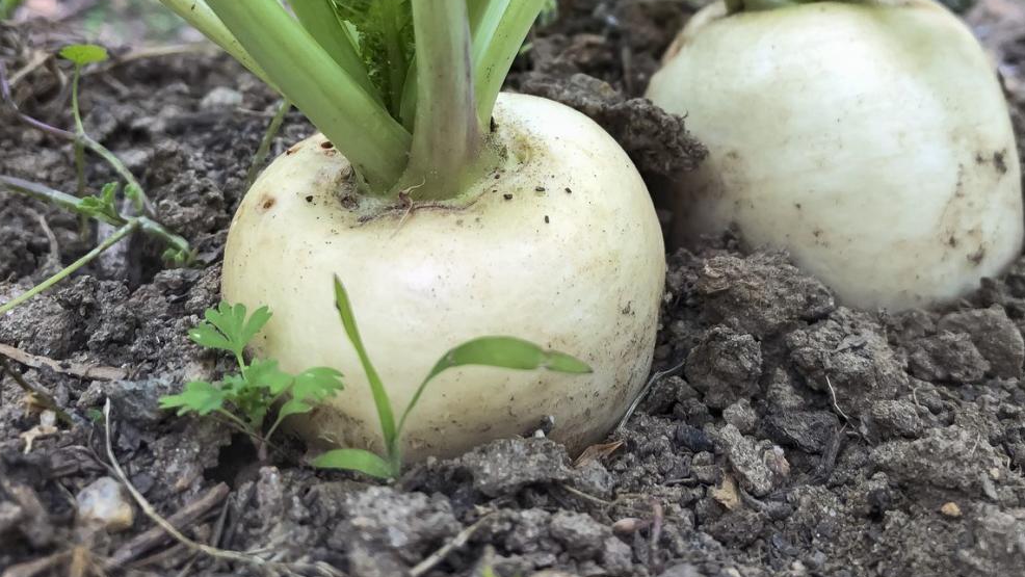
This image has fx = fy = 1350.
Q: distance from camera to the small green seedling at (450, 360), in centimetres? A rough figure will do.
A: 27 centimeters
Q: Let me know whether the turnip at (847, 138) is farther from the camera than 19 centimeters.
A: yep
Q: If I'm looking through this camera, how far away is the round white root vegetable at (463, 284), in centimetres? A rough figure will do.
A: 29 centimeters
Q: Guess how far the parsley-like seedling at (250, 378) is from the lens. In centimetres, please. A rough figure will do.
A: 28 centimeters
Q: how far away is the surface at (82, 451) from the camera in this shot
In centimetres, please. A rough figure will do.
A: 28 centimeters
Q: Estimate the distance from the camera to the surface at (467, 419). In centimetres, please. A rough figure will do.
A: 29 centimeters
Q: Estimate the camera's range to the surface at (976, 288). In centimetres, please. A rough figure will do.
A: 37 centimeters
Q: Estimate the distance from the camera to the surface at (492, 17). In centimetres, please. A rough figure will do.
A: 32 centimeters
